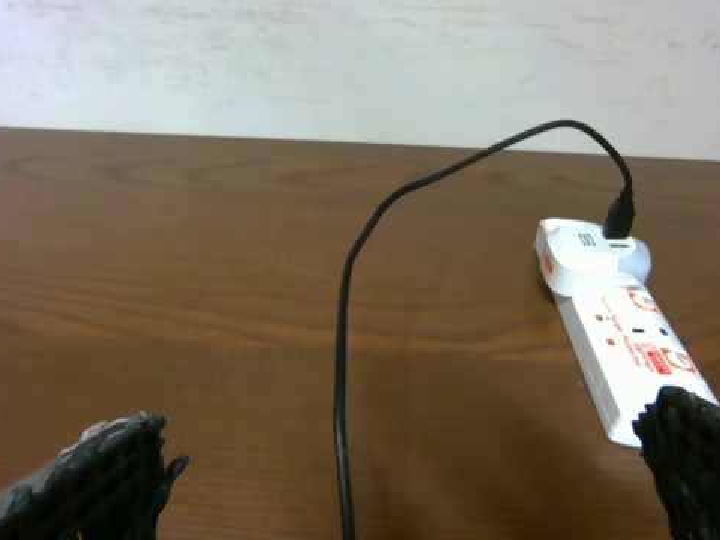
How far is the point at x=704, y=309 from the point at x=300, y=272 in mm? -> 309 millimeters
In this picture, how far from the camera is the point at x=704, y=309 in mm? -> 349 millimeters
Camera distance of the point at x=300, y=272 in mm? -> 391 millimeters
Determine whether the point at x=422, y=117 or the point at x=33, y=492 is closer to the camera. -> The point at x=33, y=492
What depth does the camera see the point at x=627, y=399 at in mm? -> 251 millimeters
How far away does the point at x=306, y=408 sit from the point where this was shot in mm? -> 286 millimeters
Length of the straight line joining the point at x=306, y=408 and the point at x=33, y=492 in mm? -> 222 millimeters
